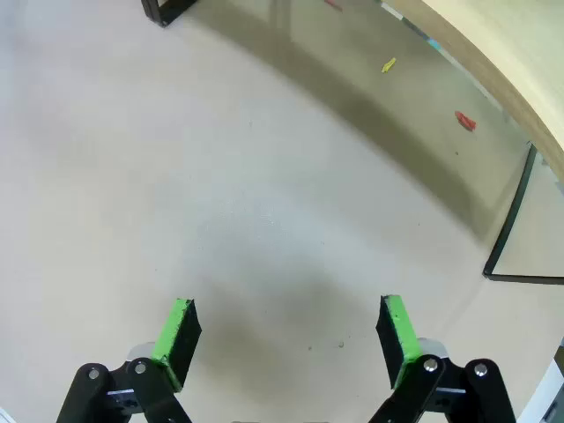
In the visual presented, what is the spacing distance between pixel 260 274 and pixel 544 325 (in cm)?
35.5

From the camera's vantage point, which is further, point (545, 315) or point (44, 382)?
point (545, 315)

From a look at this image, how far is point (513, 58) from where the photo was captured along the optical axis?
0.106m

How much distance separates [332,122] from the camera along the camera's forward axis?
0.262 metres

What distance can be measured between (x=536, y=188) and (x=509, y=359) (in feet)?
0.661

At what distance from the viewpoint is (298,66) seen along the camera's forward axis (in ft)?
0.861

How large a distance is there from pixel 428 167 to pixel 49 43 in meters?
0.408

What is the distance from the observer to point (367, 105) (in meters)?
0.268

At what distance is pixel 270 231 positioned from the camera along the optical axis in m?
0.247

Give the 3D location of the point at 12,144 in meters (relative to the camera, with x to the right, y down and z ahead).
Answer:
(-0.261, -0.072, 0.222)

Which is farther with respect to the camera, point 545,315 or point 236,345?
point 545,315

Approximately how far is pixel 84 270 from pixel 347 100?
26.9 centimetres

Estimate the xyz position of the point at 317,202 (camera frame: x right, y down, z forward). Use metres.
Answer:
(0.028, -0.013, 0.254)

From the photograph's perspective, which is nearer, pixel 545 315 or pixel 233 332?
pixel 233 332

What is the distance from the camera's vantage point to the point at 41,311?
21.4cm

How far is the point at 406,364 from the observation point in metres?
0.091

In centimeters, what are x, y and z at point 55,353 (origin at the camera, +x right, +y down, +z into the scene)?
(-20.1, 12.0, 21.2)

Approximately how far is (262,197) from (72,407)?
0.201m

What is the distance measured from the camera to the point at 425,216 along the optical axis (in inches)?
10.47

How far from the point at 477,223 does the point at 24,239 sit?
427 millimetres

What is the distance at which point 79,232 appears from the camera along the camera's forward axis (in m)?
0.226
